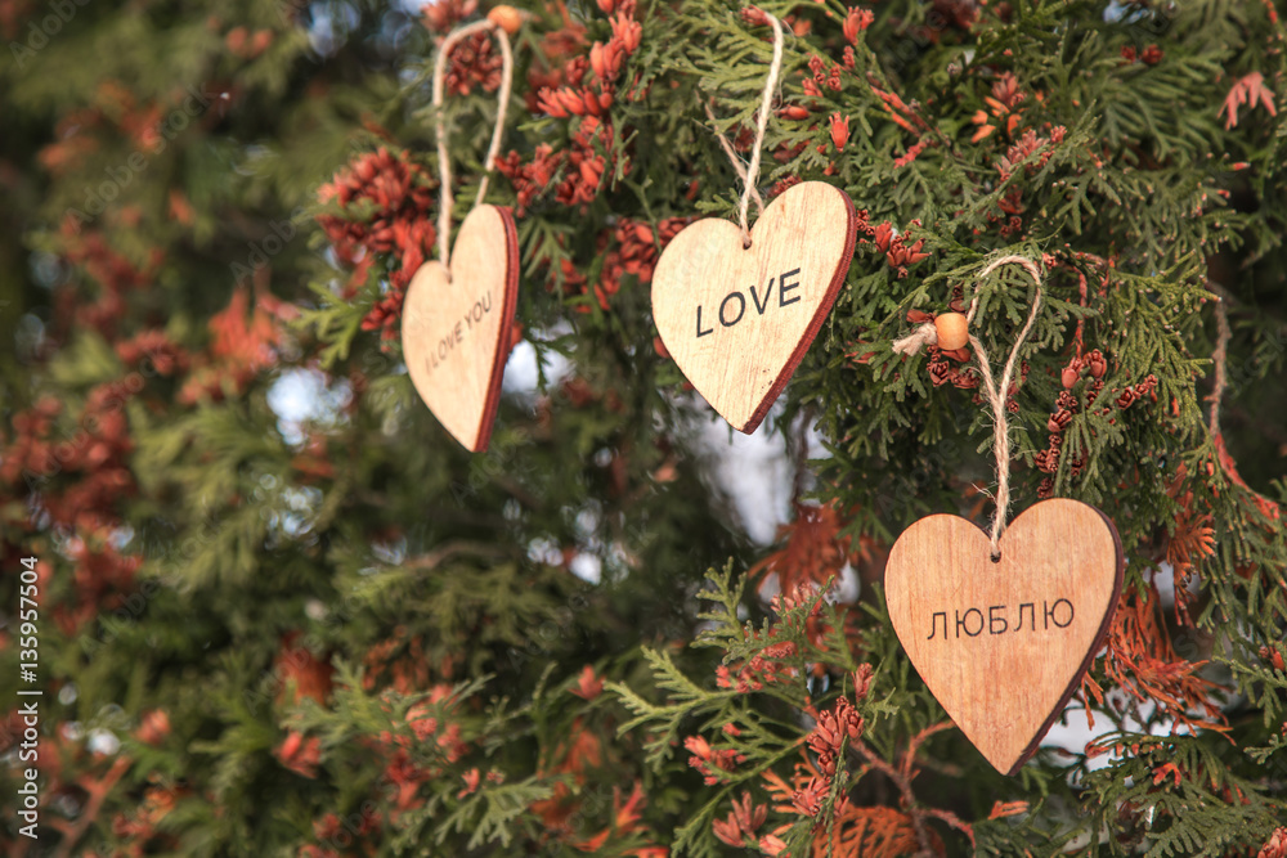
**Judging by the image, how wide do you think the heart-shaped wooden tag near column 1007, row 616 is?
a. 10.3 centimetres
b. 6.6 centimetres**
b. 6.6 centimetres

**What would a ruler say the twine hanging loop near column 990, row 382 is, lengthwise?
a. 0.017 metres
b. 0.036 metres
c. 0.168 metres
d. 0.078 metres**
d. 0.078 metres

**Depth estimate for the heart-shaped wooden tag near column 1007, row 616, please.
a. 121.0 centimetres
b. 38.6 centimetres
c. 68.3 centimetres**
b. 38.6 centimetres

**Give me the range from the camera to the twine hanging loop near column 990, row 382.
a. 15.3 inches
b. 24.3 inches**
a. 15.3 inches

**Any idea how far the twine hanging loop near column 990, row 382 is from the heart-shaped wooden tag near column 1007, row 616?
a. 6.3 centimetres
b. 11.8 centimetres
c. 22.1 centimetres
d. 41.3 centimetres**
a. 6.3 centimetres

